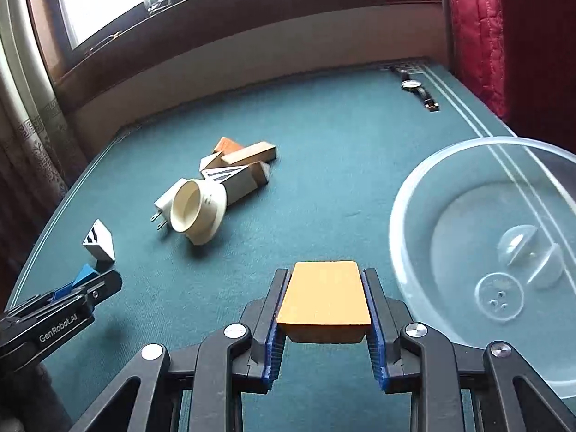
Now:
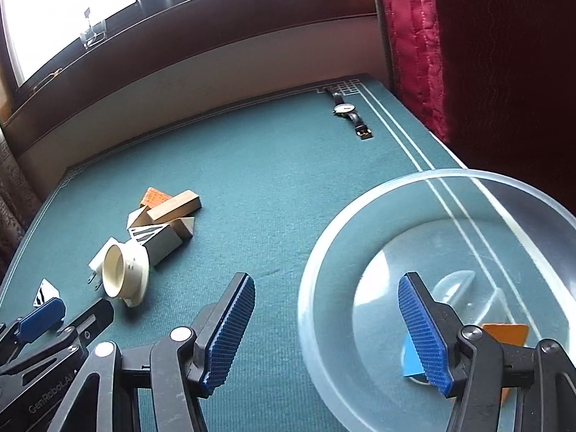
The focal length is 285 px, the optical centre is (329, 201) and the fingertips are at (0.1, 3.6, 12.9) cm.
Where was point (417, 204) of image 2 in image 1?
[483, 167]
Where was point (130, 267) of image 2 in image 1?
[207, 202]
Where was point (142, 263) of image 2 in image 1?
[218, 200]
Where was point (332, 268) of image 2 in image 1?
[414, 211]
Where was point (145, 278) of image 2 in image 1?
[220, 215]
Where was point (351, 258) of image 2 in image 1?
[429, 205]
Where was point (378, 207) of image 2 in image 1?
[450, 165]
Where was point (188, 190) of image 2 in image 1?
[263, 142]
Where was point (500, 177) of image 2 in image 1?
[552, 148]
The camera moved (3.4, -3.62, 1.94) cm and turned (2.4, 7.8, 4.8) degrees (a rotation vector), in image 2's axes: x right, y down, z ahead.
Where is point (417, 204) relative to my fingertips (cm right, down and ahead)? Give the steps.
Match in image 1: (483, 167)
Lens distortion: too large to triangulate
Depth by eye ≈ 23.2 cm
Right of the camera ≈ 7.5 cm
Down from the camera ≈ 0.3 cm
From the fingertips = (right, down, depth) - fingertips = (7.5, 0.3, 23.2) - (0.1, 3.6, 12.9) = (7.4, -3.3, 10.3) cm
Would closing now pinch that exact spot? no
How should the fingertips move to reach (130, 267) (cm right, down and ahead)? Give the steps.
Match in image 1: (207, 202)
Lens distortion: too large to triangulate
Depth by eye ≈ 19.3 cm
Right of the camera ≈ -16.7 cm
Down from the camera ≈ 5.6 cm
From the fingertips = (right, down, depth) - fingertips = (-16.7, 5.6, 19.3) - (0.1, 3.6, 12.9) = (-16.8, 2.0, 6.4) cm
Would closing now pinch that exact spot? no
